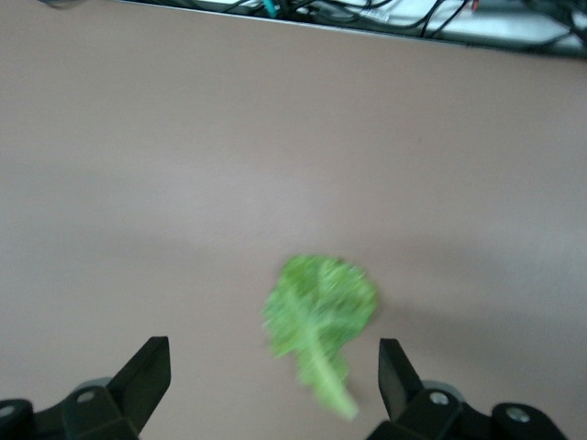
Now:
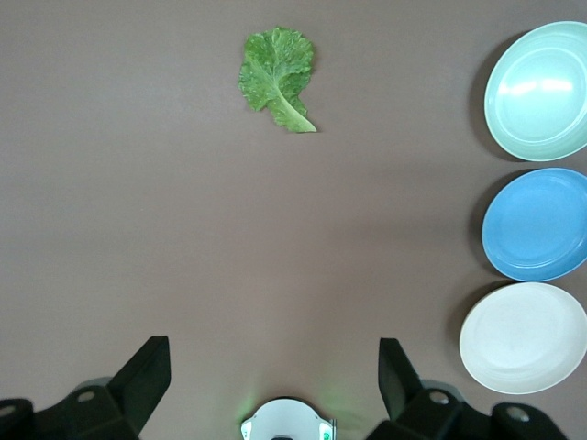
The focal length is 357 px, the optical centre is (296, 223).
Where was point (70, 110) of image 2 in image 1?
[42, 279]
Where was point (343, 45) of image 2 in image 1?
[420, 302]
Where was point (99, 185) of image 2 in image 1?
[42, 382]
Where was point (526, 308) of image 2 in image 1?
out of view
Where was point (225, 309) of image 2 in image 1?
out of view
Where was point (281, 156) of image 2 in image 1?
[295, 424]
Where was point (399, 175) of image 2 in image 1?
out of view
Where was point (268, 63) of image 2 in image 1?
[309, 298]
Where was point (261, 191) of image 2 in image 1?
out of view
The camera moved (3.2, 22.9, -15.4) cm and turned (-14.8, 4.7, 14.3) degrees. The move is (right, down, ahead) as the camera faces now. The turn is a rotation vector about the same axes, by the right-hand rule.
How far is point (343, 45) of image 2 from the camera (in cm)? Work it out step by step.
In image 1: (420, 302)
Lens distortion: small
Corrected for the turn = (420, 302) rotated by (14.8, -4.7, -14.3) degrees = (391, 181)
Parallax in y = 181 − 45 = 136 px
Pixels from centre = 181 − 223 = -42 px
Depth = (focal length × move down − pixels from centre × move ahead) ÷ parallax = (357 × 22.9 − (-42) × (-15.4)) ÷ 136 = (8175.3 − 646.8) ÷ 136 = 7528.5 ÷ 136 = 55.4 cm
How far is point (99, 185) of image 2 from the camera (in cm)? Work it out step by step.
In image 1: (42, 382)
Lens distortion: small
Corrected for the turn = (42, 382) rotated by (14.8, -4.7, -14.3) degrees = (59, 344)
Parallax in y = 344 − 185 = 159 px
Pixels from centre = 344 − 223 = 121 px
Depth = (focal length × move down − pixels from centre × move ahead) ÷ parallax = (357 × 22.9 − 121 × (-15.4)) ÷ 159 = (8175.3 − (-1863.4)) ÷ 159 = 10038.7 ÷ 159 = 63.1 cm
